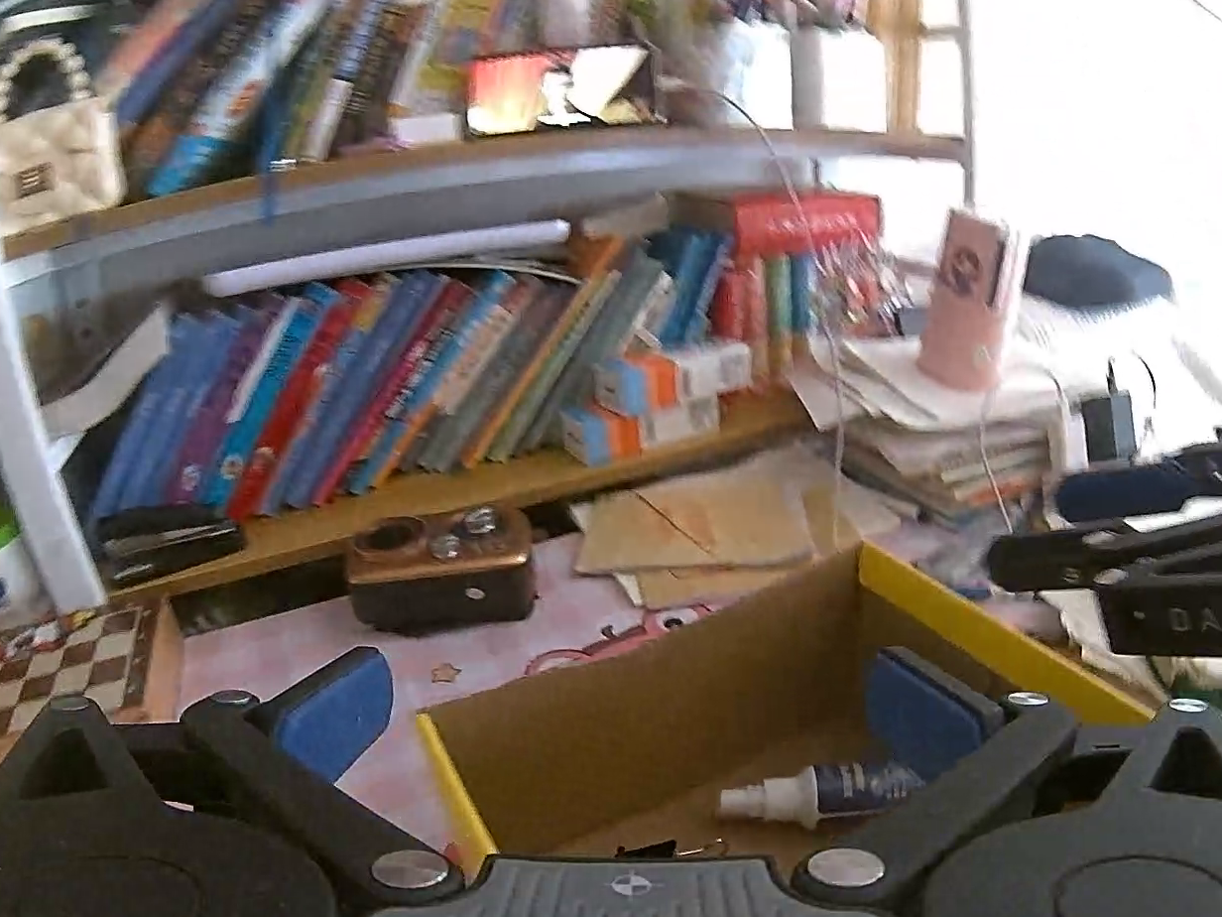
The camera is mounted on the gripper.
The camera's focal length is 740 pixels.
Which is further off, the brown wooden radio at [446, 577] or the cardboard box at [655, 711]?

The brown wooden radio.

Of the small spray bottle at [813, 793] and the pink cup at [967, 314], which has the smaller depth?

The small spray bottle.

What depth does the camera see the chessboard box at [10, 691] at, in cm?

37 centimetres.

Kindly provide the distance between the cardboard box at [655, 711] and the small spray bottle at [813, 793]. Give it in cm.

9 centimetres.

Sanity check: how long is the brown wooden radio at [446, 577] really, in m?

0.13 metres.

